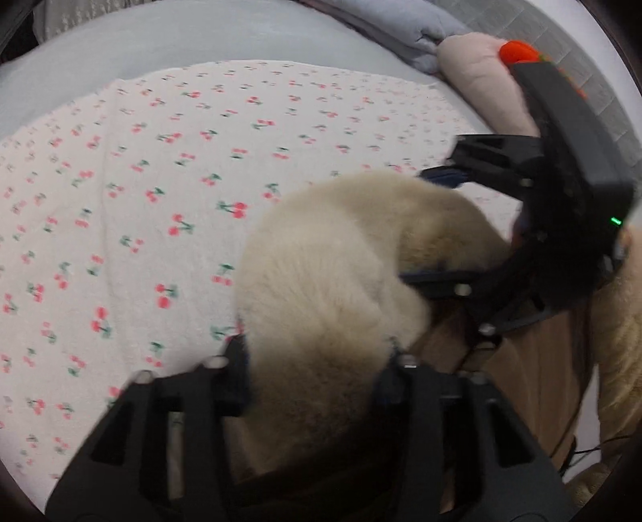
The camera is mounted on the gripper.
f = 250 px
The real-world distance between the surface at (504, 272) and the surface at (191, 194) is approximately 184mm.
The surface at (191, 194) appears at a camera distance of 130mm.
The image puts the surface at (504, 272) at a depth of 105mm.
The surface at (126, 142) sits 125mm from the camera.
